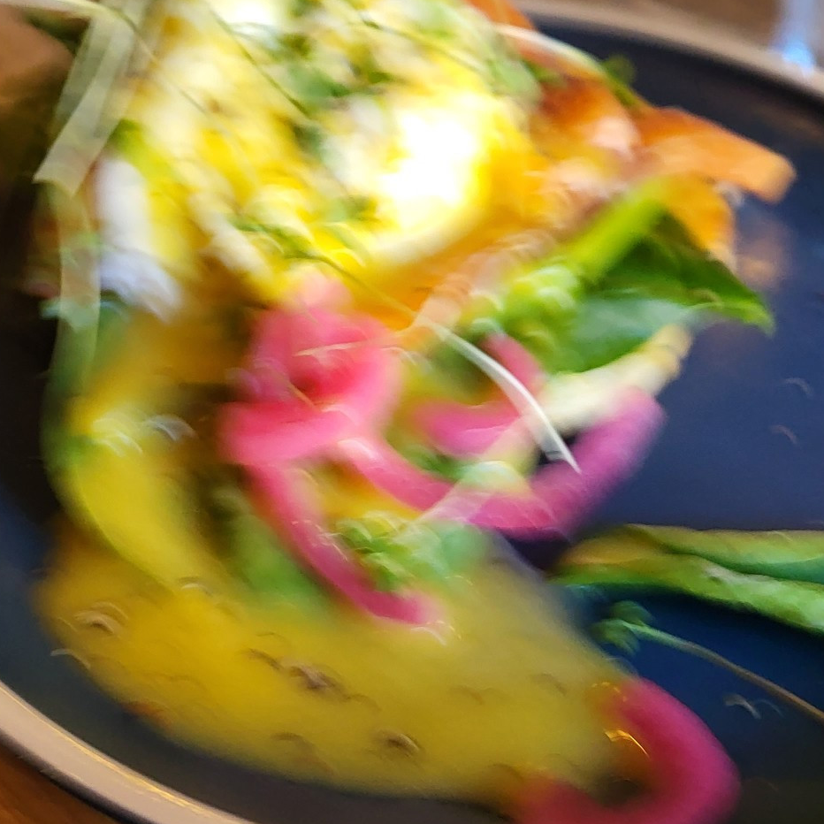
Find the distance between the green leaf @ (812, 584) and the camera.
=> 285mm
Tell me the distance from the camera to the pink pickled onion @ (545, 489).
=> 315mm
